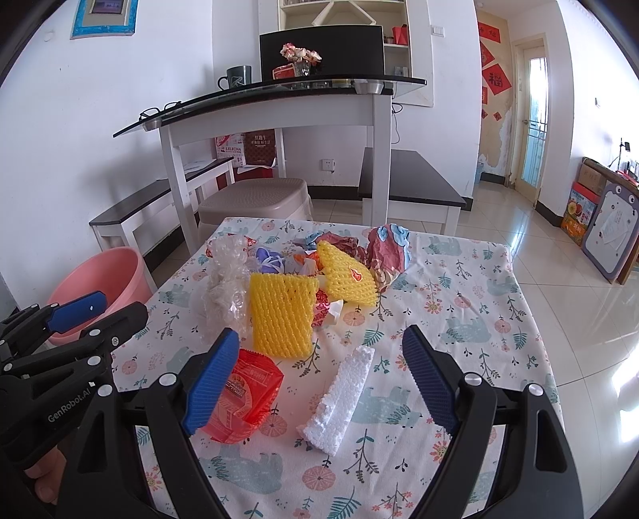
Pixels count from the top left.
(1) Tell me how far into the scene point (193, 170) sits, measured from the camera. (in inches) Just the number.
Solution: 45.8
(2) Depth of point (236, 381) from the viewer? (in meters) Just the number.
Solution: 0.171
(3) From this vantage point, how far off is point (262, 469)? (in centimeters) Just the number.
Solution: 13.1
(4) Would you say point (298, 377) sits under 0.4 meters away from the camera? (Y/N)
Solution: Y
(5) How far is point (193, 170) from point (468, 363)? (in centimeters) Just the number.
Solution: 142.5
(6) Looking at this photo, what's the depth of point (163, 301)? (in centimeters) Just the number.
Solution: 28.0
